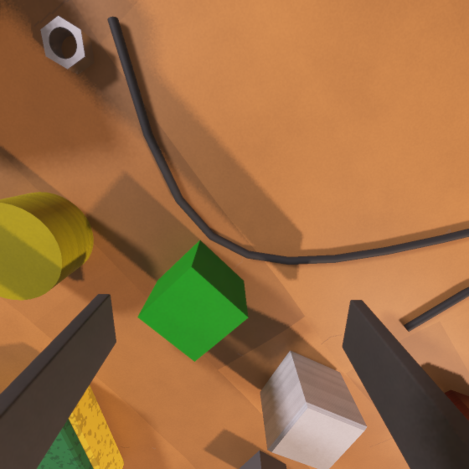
> How far off are the gripper fingertips from the nut @ <56, 40>?
11.7 centimetres
> Is the block @ <196, 302> at a distance of less than 1 centimetre from the tips of the gripper fingers? Answer yes or no.
no
> Tell me which way, left or right, the TCP should go for the cylinder.
left
